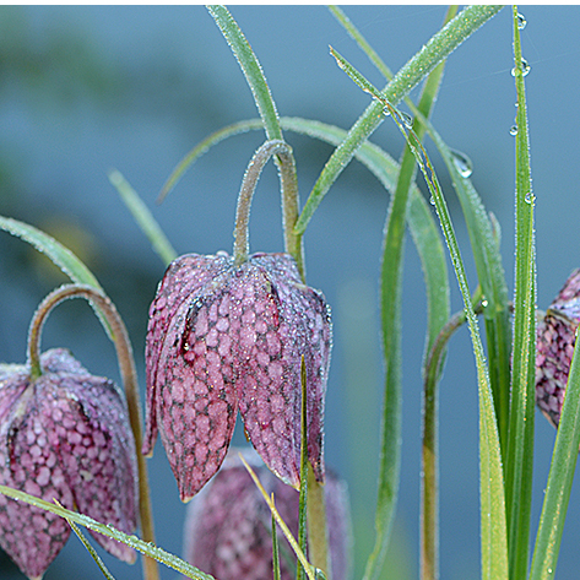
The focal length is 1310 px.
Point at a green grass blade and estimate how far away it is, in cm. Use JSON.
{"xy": [522, 358], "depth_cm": 20.6}
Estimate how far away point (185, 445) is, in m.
0.211
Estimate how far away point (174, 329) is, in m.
0.210
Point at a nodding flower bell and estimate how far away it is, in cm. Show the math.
Position in the image: (237, 359)
Opposite edges: (188, 499), (269, 141)
Span in the image = √((269 − 188)² + (499 − 141)²) = 367 px
Real span ≈ 5.9 cm
Depth = focal length × real span ÷ span in the image = 1310 × 5.9 ÷ 367 = 21.1 cm
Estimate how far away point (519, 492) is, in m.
0.212
